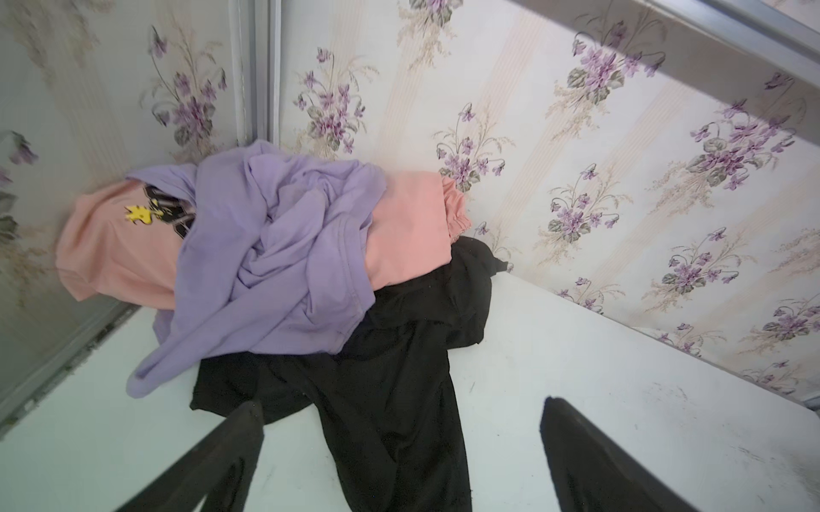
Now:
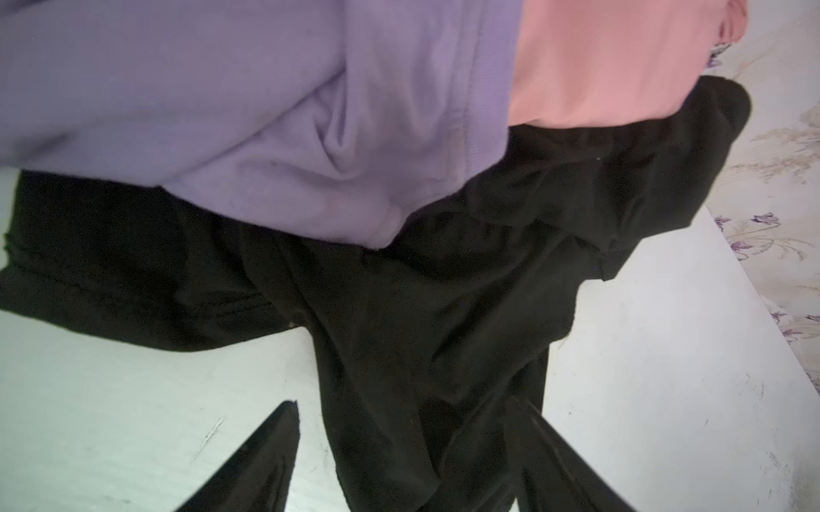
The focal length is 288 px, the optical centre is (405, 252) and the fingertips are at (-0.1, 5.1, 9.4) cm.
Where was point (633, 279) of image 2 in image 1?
[506, 340]
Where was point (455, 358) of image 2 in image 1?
[394, 403]
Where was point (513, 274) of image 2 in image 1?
[407, 347]
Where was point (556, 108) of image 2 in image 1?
[395, 276]
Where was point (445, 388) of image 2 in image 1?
[395, 424]
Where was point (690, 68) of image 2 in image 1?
[445, 242]
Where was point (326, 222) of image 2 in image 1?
[311, 346]
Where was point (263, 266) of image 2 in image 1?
[289, 371]
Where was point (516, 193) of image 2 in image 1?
[392, 312]
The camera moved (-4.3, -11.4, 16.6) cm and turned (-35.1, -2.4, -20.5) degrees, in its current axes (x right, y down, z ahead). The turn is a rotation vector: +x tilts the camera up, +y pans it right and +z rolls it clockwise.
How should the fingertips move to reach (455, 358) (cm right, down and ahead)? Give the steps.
Same point in image 1: (394, 403)
Lens distortion: small
With the camera's turn undone = (394, 403) rotated by (35.1, 2.4, 20.5) degrees = (390, 208)
Parallax in y = 208 - 358 = -150 px
Pixels from centre = 208 - 252 = -44 px
Depth = (focal length × move down - pixels from centre × move ahead) / parallax = (288 × (-11.4) - (-44) × 16.6) / (-150) = (-3283.2 - (-730.4)) / (-150) = -2552.8 / (-150) = 17.0 cm
Right of the camera ≈ 3.0 cm
Down from the camera ≈ 5.9 cm
Offset = (right, down, depth) - fingertips = (3.0, 5.9, 17.0) - (-0.1, 5.1, 9.4) = (3.1, 0.8, 7.6) cm
Is that point where the fingertips would close? no
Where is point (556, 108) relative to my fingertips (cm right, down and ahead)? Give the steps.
Same point in image 1: (395, 276)
Lens distortion: small
With the camera's turn undone = (395, 276) rotated by (35.1, 2.4, 20.5) degrees = (433, 84)
Parallax in x = 433 - 556 = -123 px
Pixels from centre = 433 - 405 = 28 px
Depth = (focal length × move right - pixels from centre × move ahead) / parallax = (288 × (-4.3) - 28 × 16.6) / (-123) = (-1238.4 - 464.8) / (-123) = -1703.2 / (-123) = 13.8 cm
Right of the camera ≈ 7.3 cm
Down from the camera ≈ -6.5 cm
Offset = (right, down, depth) - fingertips = (7.3, -6.5, 13.8) - (-0.1, 5.1, 9.4) = (7.4, -11.6, 4.4) cm
Is that point where the fingertips would close? no
